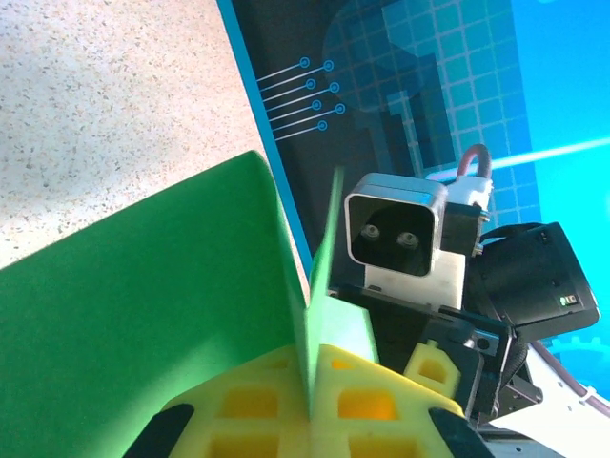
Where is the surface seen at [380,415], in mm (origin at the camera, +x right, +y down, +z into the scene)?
(14, 35, 69)

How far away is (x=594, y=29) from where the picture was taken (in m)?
0.492

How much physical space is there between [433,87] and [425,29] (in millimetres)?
88

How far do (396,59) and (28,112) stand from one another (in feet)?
1.688

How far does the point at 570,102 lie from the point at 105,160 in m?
0.609

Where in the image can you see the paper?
(143, 315)

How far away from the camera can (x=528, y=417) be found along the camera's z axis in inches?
11.62

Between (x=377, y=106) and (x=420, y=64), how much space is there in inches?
3.61

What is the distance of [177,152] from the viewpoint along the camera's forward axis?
17.27 inches

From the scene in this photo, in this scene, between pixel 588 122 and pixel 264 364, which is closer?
pixel 264 364

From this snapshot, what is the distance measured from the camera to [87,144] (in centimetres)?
33.0

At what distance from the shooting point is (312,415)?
0.060m

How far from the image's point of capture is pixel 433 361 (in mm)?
153

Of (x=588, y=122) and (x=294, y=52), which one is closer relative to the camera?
(x=588, y=122)

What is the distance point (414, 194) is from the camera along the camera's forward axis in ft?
0.541

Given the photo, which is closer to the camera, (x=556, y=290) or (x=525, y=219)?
(x=556, y=290)

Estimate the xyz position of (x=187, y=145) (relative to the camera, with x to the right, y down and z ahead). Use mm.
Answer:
(-145, -102, 455)

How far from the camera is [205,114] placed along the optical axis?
0.503 m
